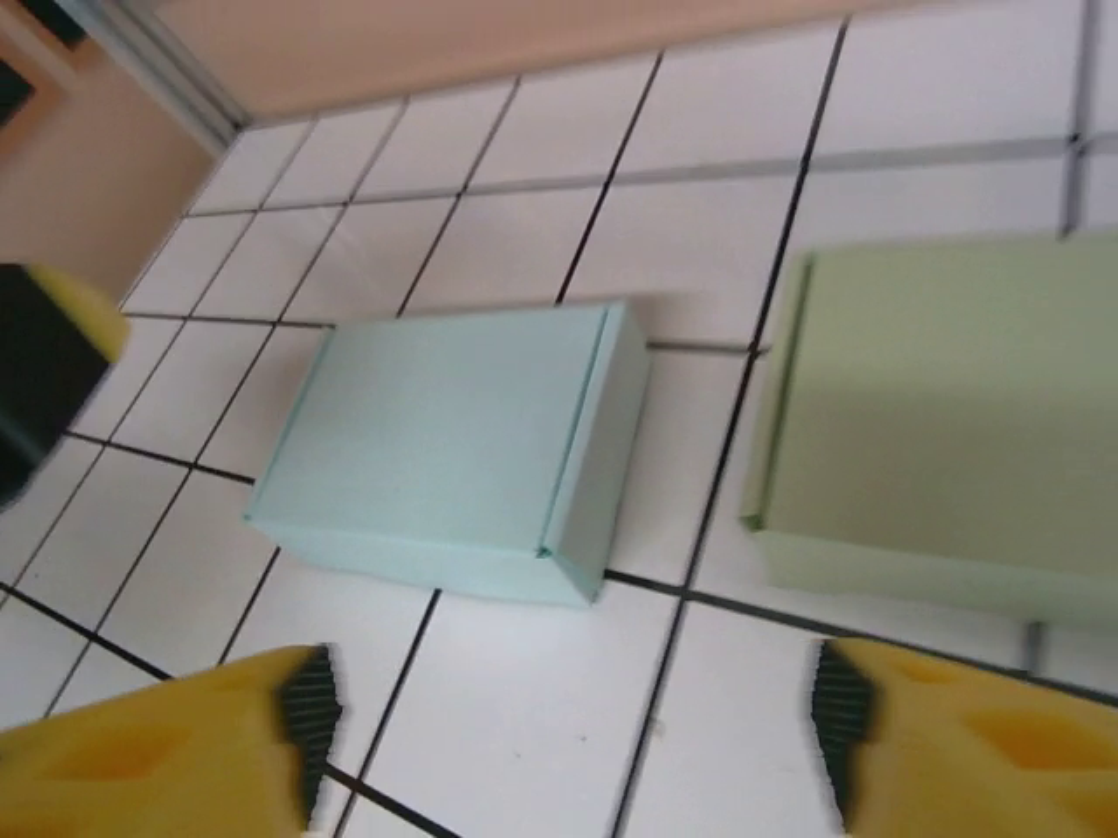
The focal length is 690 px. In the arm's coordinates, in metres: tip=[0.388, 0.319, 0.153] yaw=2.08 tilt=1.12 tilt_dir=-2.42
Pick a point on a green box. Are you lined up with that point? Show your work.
Green box: pixel (944, 409)
Where the gripper would land if it went straight down: (769, 798)
Error right in the image ~ 0.072 m
Error up in the image ~ 0.087 m
Image right, in the arm's axes = (cos(yaw), sin(yaw)) = (cos(2.08), sin(2.08)) = (-0.487, 0.873)
Image up, in the arm's axes = (-sin(yaw), cos(yaw)) = (-0.873, -0.487)
Move = error right * image right + error up * image up = 0.072 * (-0.487, 0.873) + 0.087 * (-0.873, -0.487) = (-0.111, 0.020) m
New position = tip + move = (0.388, 0.319) + (-0.111, 0.020) = (0.277, 0.339) m
Distance to move = sqrt((-0.111)**2 + 0.020**2) = 0.113 m
Lined up (within 0.02 m)? 0.113 >= 0.02, so no
